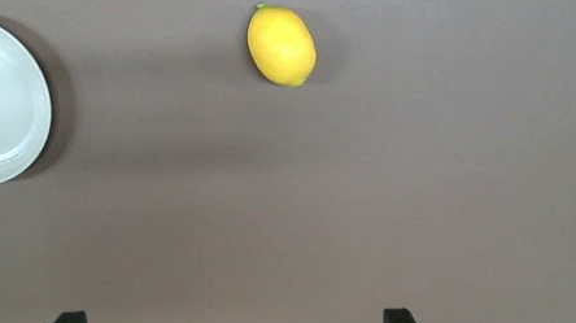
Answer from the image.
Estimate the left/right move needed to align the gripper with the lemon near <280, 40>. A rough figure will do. right 1 in
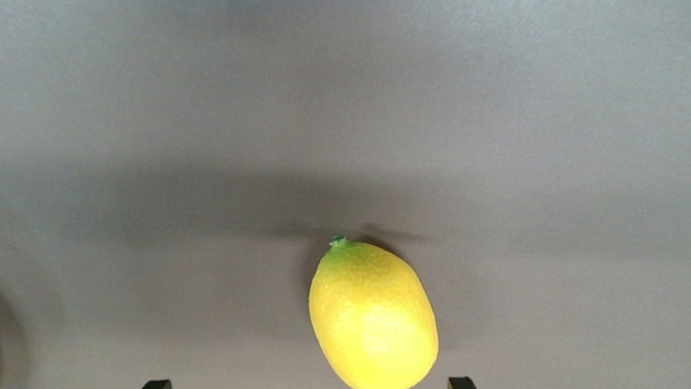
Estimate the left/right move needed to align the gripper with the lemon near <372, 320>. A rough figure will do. right 1 in
